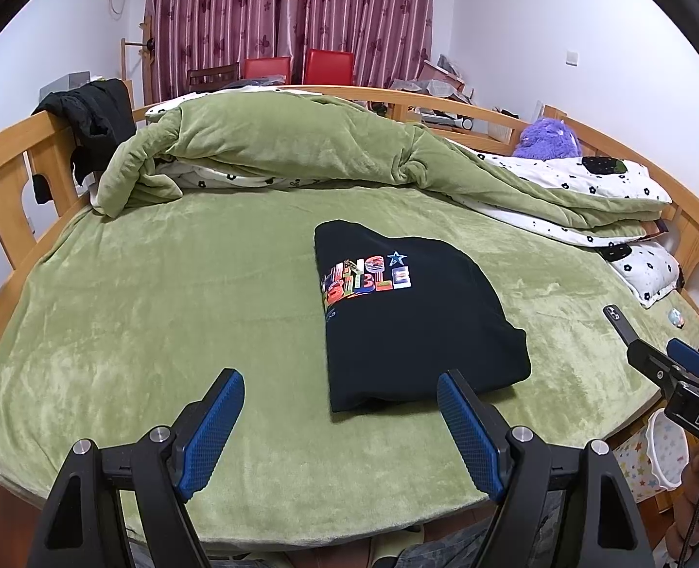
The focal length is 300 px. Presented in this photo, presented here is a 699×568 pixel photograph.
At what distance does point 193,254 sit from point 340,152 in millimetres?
450

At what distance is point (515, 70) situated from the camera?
1346 millimetres

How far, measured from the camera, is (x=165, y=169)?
0.704 m

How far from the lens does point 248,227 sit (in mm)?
621

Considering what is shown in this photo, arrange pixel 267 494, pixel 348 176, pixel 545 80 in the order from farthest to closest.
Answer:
pixel 545 80, pixel 348 176, pixel 267 494

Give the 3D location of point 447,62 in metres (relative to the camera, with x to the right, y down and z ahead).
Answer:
(0.774, -1.734, 1.777)

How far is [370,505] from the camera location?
0.250 metres

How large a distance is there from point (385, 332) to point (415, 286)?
10.1 centimetres

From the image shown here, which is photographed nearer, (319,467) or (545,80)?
(319,467)

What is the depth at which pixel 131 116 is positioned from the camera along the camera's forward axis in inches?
28.36

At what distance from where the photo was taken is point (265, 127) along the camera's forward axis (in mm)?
660

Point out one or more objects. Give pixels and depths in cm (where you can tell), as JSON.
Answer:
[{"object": "wooden rail", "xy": [14, 161]}, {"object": "green bed cover", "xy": [151, 326], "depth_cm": 38.8}]

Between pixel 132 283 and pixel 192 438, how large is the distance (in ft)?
1.726

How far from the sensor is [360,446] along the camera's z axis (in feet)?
0.969

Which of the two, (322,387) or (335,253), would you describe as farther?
(335,253)

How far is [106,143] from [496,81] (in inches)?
88.05

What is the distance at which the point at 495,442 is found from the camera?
74 millimetres

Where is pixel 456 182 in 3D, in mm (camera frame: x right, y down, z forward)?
(300, -286, 769)
